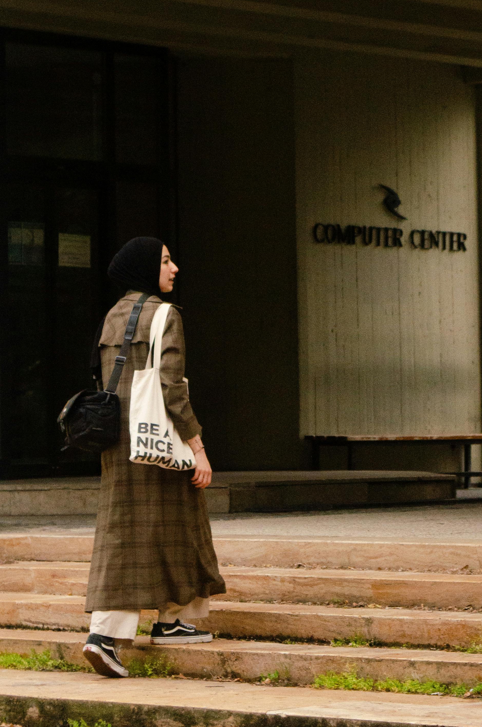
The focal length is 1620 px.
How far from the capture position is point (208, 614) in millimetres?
8308

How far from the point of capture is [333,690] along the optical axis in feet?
24.0

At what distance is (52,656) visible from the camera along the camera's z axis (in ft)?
27.8

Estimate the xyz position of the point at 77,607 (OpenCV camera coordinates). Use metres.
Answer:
(-0.90, 1.35, 9.06)

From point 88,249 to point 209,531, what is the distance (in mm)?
9523

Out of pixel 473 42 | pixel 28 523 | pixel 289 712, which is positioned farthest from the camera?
pixel 473 42

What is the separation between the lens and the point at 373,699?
6.94 meters

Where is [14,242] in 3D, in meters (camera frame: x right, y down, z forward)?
(-2.29, -1.22, 16.42)

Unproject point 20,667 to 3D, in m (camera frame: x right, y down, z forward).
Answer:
(-1.13, 1.56, 8.47)

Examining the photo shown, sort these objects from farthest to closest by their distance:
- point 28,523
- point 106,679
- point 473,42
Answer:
point 473,42 > point 28,523 > point 106,679

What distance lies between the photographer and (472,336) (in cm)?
1933

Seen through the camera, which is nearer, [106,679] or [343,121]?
[106,679]

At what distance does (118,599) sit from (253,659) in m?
0.71

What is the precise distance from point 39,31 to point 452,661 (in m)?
11.1

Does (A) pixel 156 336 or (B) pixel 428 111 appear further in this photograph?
(B) pixel 428 111

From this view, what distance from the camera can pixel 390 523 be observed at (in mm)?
11456

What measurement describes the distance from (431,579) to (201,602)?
4.10ft

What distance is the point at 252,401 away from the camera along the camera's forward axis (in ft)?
58.6

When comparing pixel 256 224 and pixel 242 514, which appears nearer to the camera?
pixel 242 514

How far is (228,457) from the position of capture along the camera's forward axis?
18.0 meters

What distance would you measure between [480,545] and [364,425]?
30.2ft

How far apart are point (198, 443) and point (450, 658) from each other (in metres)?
1.55

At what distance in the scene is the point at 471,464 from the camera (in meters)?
19.1
